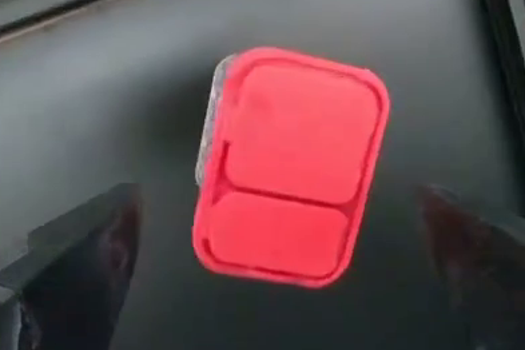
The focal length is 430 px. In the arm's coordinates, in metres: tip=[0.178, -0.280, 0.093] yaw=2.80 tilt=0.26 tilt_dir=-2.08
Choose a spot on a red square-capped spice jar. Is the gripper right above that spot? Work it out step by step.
Red square-capped spice jar: pixel (303, 108)
Spot straight below the gripper: (277, 187)
Error right in the picture ≈ 0.007 m
Error up in the picture ≈ 0.023 m
Picture right, in the arm's axes = (cos(yaw), sin(yaw)) = (cos(2.80), sin(2.80)) = (-0.942, 0.335)
Picture up, in the arm's axes = (-sin(yaw), cos(yaw)) = (-0.335, -0.942)
Move = error right · picture right + error up · picture up = 0.007 · (-0.942, 0.335) + 0.023 · (-0.335, -0.942) = (-0.014, -0.019) m
Goal = tip + move = (0.178, -0.280) + (-0.014, -0.019) = (0.164, -0.299) m
Distance to move = √((-0.014)² + (-0.019)²) = 0.024 m
Lined up (within 0.02 m)? 0.024 ≥ 0.02, so no
